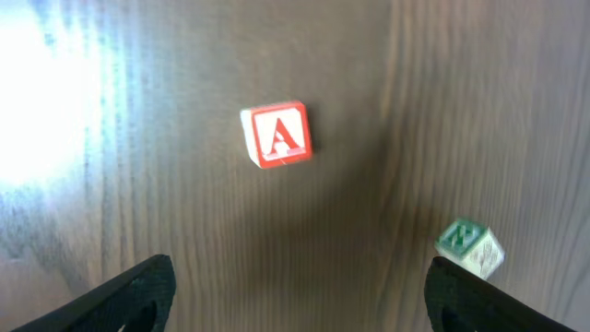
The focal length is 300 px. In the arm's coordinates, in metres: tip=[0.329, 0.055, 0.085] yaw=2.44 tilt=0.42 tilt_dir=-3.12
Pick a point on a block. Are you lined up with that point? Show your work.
Block: pixel (275, 124)
Where the gripper would land: (244, 192)
Offset right in the image ≈ 0.012 m
Offset up in the image ≈ 0.044 m
Image right, in the arm's axes = (cos(yaw), sin(yaw)) = (cos(2.44), sin(2.44)) = (-0.764, 0.645)
Image up, in the arm's axes = (-sin(yaw), cos(yaw)) = (-0.645, -0.764)
Move = offset right × image right + offset up × image up = 0.012 × (-0.764, 0.645) + 0.044 × (-0.645, -0.764) = (-0.038, -0.026) m
Target = tip + move = (0.329, 0.055) + (-0.038, -0.026) = (0.291, 0.029) m
Length of the move = √((-0.038)² + (-0.026)²) = 0.046 m
Lined up (within 0.02 m)? 0.046 ≥ 0.02, so no
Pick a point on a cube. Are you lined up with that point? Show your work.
Cube: pixel (467, 244)
Where the gripper would land: (244, 192)
Offset right in the image ≈ 0.159 m
Offset up in the image ≈ -0.044 m
Image right, in the arm's axes = (cos(yaw), sin(yaw)) = (cos(2.44), sin(2.44)) = (-0.764, 0.645)
Image up, in the arm's axes = (-sin(yaw), cos(yaw)) = (-0.645, -0.764)
Move = offset right × image right + offset up × image up = 0.159 × (-0.764, 0.645) + (-0.044) × (-0.645, -0.764) = (-0.093, 0.136) m
Target = tip + move = (0.329, 0.055) + (-0.093, 0.136) = (0.236, 0.191) m
Length of the move = √((-0.093)² + 0.136²) = 0.165 m
Lined up (within 0.02 m)? 0.165 ≥ 0.02, so no
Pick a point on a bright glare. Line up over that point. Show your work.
Bright glare: pixel (50, 77)
Where the gripper would land: (244, 192)
Offset right in the image ≈ -0.096 m
Offset up in the image ≈ 0.067 m
Image right, in the arm's axes = (cos(yaw), sin(yaw)) = (cos(2.44), sin(2.44)) = (-0.764, 0.645)
Image up, in the arm's axes = (-sin(yaw), cos(yaw)) = (-0.645, -0.764)
Move = offset right × image right + offset up × image up = -0.096 × (-0.764, 0.645) + 0.067 × (-0.645, -0.764) = (0.030, -0.113) m
Target = tip + move = (0.329, 0.055) + (0.030, -0.113) = (0.359, -0.058) m
Length of the move = √(0.030² + (-0.113)²) = 0.117 m
Lined up before the move (within 0.02 m)? 0.117 ≥ 0.02, so no
